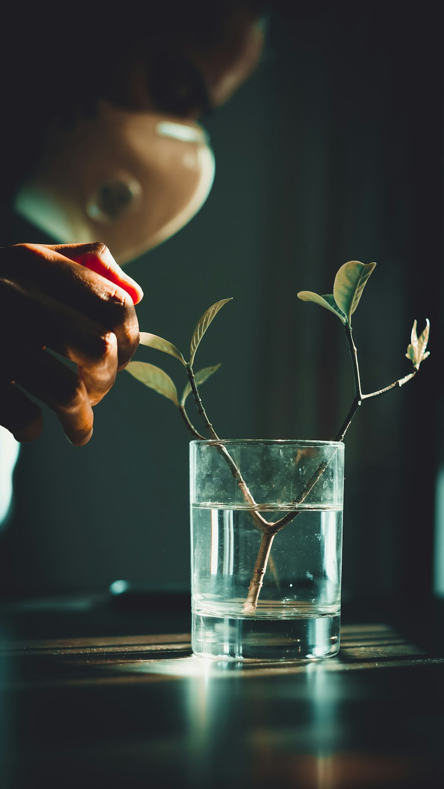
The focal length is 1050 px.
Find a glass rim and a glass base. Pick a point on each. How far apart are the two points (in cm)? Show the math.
Glass rim: pixel (264, 442), depth ≈ 52.5 cm
Glass base: pixel (265, 637), depth ≈ 51.8 cm
Offset across the image ≈ 9.5 cm
Depth offset = 52.5 - 51.8 = 0.7 cm
Total distance = sqrt(offset across the image^2 + depth offset^2) = sqrt(9.5^2 + 0.7^2) = 9.5 cm
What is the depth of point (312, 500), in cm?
53.1
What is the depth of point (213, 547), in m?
0.531
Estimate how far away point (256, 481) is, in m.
0.525
